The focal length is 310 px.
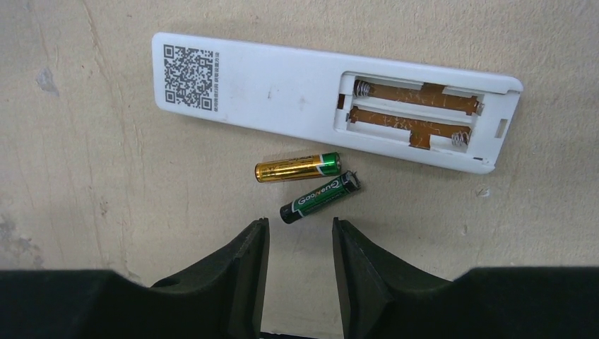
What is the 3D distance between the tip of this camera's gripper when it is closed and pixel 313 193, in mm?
18

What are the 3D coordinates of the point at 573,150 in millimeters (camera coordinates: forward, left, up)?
(119, -106, 9)

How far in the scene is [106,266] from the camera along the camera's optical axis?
23.3 cm

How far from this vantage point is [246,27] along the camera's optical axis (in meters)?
0.142

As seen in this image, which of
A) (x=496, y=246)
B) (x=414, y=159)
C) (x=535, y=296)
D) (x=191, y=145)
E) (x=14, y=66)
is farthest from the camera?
(x=14, y=66)

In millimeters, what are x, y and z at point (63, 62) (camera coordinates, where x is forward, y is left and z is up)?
(181, 144, 66)

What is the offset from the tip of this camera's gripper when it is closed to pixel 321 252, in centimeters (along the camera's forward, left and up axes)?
(2.1, -1.1, -1.7)

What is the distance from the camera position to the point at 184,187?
0.184m

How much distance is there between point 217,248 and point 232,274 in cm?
11.5

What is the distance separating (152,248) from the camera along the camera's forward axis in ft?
0.689

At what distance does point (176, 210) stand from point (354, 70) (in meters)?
0.140

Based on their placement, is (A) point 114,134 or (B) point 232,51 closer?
(B) point 232,51

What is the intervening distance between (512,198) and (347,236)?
2.95 inches

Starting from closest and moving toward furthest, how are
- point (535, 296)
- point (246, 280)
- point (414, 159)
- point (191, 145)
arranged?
1. point (535, 296)
2. point (246, 280)
3. point (414, 159)
4. point (191, 145)

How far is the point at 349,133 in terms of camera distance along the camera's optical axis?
0.402 ft

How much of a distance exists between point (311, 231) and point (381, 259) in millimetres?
75

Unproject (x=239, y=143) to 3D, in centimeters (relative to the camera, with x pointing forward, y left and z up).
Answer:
(16.3, 3.5, 1.6)

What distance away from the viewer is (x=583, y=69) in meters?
0.110

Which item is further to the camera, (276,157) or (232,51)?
(276,157)

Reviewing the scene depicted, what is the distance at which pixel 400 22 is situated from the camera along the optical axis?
0.402 ft

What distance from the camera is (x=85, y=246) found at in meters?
0.232

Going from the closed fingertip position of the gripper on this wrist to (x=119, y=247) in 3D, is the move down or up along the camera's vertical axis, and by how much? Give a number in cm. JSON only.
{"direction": "down", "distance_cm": 2.7}

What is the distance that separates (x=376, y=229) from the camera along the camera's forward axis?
6.11 inches

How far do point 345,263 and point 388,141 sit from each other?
5.2 cm

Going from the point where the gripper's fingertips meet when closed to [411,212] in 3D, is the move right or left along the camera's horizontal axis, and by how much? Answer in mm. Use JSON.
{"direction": "right", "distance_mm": 53}

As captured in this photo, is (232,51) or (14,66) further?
(14,66)

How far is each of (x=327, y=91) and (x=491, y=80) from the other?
0.056 meters
